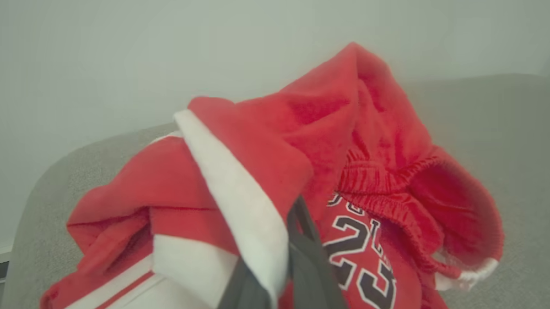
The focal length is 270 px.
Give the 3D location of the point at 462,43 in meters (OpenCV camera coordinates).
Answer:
(0.441, -0.262, 0.641)

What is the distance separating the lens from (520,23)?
2.077ft

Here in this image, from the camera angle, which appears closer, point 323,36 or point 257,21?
point 257,21

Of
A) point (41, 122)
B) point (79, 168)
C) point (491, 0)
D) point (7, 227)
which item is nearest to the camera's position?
point (79, 168)

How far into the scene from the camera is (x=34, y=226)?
23.0cm

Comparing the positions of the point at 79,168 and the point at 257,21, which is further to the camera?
the point at 257,21

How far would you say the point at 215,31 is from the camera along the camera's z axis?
0.44 metres

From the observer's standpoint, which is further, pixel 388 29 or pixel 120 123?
pixel 388 29

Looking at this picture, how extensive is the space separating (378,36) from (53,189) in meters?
0.60

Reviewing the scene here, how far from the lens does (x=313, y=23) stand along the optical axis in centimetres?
50.2

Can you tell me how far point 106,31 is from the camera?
38.0 centimetres

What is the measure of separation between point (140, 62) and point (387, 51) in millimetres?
500

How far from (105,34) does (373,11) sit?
18.22 inches

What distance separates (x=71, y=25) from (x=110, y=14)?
51 mm

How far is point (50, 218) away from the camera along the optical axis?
225 mm

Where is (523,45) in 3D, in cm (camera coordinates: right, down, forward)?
(62.7, -27.8, 67.2)

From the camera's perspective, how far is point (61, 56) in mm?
374

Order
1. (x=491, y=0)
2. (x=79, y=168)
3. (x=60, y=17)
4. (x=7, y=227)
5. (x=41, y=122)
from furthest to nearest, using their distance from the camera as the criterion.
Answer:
(x=491, y=0) > (x=7, y=227) > (x=41, y=122) > (x=60, y=17) > (x=79, y=168)

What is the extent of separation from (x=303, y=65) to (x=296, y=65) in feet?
0.06

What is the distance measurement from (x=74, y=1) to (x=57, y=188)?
0.24m

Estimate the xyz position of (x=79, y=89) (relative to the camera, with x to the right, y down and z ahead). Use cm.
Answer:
(-29.1, -9.7, 40.9)

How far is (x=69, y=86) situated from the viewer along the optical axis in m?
0.40

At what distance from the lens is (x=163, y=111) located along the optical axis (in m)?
0.49
